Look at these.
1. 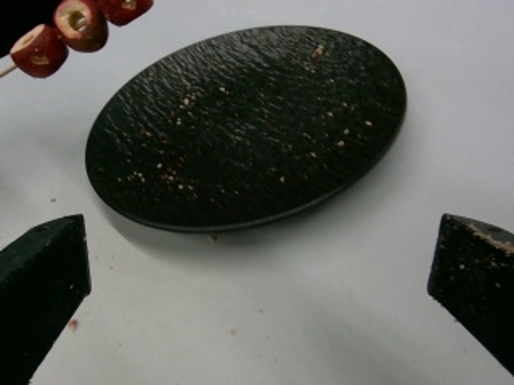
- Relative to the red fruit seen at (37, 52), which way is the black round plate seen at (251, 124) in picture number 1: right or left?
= right
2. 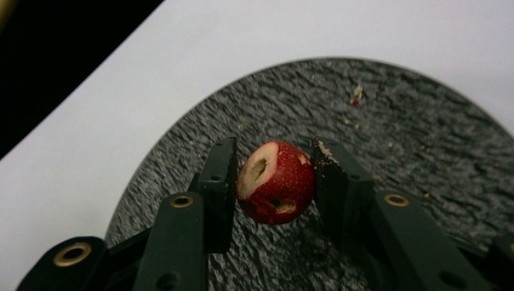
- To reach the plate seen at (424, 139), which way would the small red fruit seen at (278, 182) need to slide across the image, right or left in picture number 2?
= right
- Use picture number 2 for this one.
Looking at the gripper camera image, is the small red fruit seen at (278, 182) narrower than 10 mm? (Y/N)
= N
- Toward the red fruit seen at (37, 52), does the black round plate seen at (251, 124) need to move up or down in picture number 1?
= up
